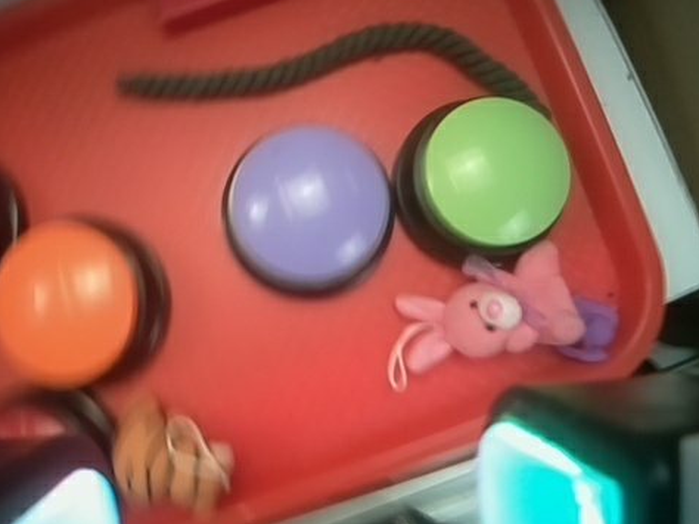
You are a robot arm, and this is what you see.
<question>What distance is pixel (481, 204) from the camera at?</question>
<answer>233 millimetres.</answer>
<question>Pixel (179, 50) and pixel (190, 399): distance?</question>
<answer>190 millimetres.</answer>
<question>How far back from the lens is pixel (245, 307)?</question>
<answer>251 millimetres.</answer>
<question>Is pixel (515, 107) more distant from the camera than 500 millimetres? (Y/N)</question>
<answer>N.</answer>
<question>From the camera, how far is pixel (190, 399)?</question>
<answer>243 millimetres.</answer>
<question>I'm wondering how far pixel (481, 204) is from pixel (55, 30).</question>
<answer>250 millimetres.</answer>
